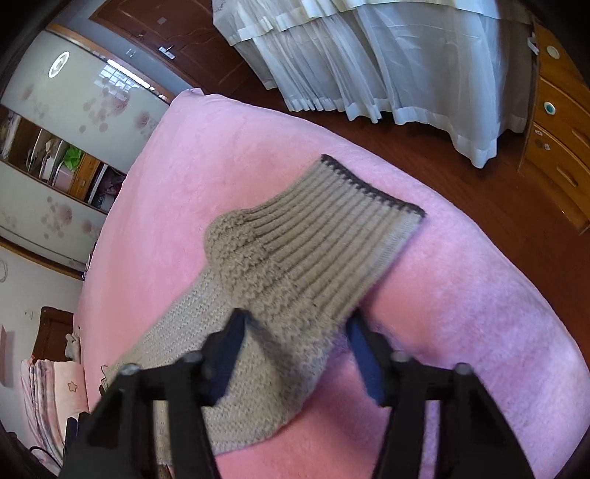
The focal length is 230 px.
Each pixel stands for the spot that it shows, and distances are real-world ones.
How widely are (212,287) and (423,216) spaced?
155mm

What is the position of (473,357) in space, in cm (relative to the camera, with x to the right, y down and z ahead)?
(8.5, 5.0, 7.5)

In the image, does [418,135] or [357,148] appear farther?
[418,135]

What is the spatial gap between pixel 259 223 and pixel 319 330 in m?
0.080

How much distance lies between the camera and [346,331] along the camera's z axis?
4.16 inches

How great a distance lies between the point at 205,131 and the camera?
0.962 ft

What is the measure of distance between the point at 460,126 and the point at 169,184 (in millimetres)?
744

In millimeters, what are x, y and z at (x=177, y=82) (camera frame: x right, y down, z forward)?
(-1114, -1608, 1437)

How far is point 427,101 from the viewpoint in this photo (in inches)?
19.62

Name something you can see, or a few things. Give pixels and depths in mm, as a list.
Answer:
- sleeve cuff [331, 228]: 128 mm

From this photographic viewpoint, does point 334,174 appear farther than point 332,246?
Yes

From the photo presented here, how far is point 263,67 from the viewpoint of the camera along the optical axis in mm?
1075

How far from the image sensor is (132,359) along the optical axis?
22.0 cm

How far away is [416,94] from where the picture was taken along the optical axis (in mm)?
505

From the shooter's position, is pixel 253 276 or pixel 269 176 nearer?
pixel 253 276

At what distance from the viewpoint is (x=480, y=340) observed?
75 millimetres

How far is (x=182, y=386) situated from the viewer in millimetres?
57

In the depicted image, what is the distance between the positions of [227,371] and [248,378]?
0.055m
